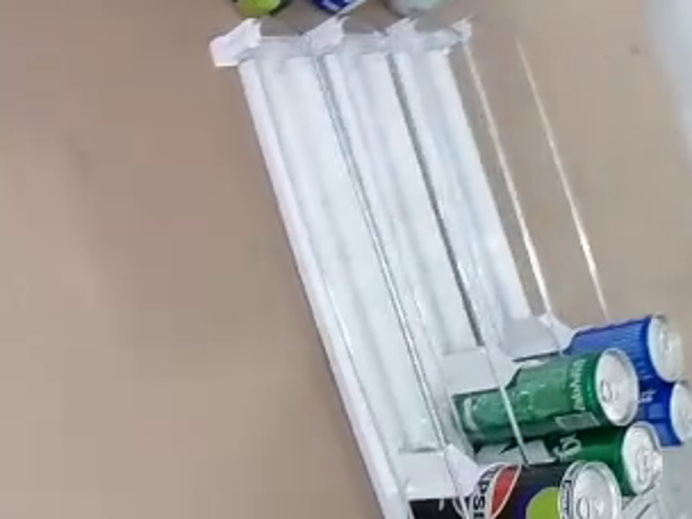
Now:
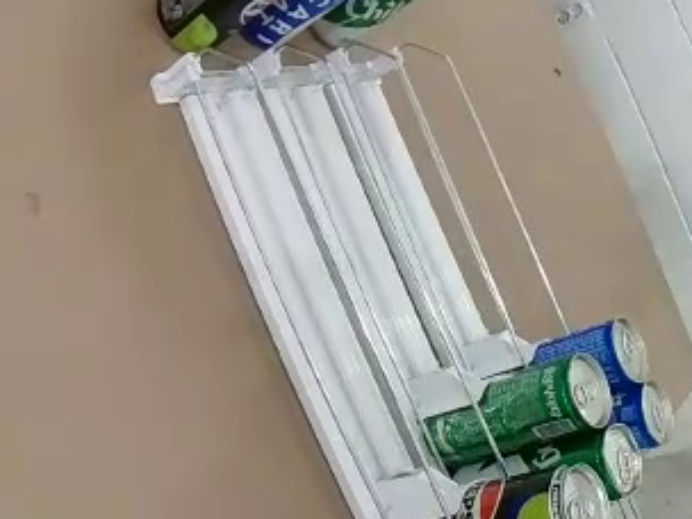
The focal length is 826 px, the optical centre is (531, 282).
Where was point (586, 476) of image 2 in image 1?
[600, 474]
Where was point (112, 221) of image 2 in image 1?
[159, 181]
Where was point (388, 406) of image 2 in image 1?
[417, 379]
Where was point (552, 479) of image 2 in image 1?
[565, 473]
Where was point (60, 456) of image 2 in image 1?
[87, 407]
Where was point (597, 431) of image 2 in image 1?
[619, 428]
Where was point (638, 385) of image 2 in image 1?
[669, 384]
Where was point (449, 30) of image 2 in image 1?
[523, 3]
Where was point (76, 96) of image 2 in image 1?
[132, 55]
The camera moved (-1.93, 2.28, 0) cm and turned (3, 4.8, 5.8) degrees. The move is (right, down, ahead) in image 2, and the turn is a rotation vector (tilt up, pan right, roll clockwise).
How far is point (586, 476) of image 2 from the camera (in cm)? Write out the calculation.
Match in image 1: (600, 474)
Lens distortion: small
Corrected for the turn = (600, 474) rotated by (-3, -4.8, -5.8) degrees = (553, 515)
Disparity in y = 515 - 476 = 39 px
Pixels from centre = 515 - 282 = 233 px
Depth = (focal length * move down - pixels from centre * move ahead) / disparity = (826 * 2.28 - 233 * 0) / 39 = (1883.28 - 0) / 39 = 1883.28 / 39 = 48.3 cm
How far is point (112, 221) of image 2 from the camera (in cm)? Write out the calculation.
Match in image 1: (159, 181)
Lens distortion: too large to triangulate
Depth ~ 42.8 cm
